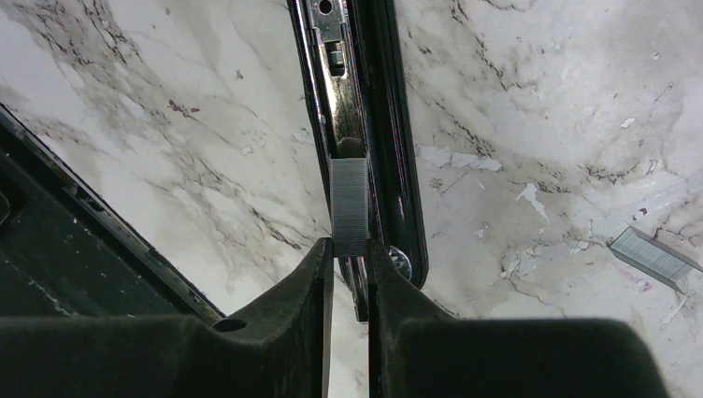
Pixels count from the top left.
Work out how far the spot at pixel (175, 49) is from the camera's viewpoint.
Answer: 17.0 centimetres
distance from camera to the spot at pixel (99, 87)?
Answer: 18.5 centimetres
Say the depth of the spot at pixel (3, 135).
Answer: 21.2 centimetres
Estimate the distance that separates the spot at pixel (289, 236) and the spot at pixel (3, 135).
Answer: 15.6 centimetres
